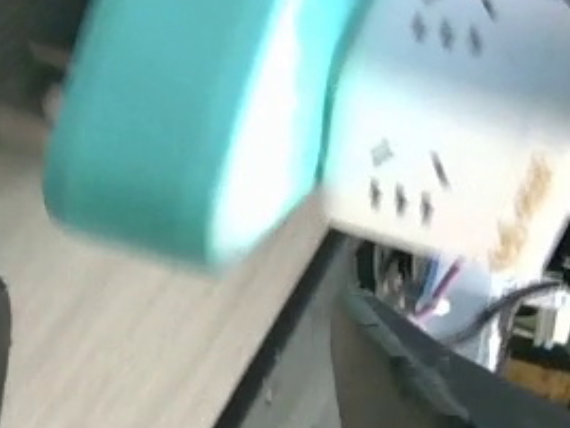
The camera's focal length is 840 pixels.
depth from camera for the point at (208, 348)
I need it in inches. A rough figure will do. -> 10 in.
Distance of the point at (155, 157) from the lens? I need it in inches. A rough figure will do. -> I'd say 5 in.
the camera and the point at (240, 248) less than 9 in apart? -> yes
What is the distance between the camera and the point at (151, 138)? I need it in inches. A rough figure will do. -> Maybe 5 in.
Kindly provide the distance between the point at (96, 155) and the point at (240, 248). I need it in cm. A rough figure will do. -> Best guess: 3 cm.
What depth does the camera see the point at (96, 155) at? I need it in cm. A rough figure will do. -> Roughly 13 cm from the viewpoint.
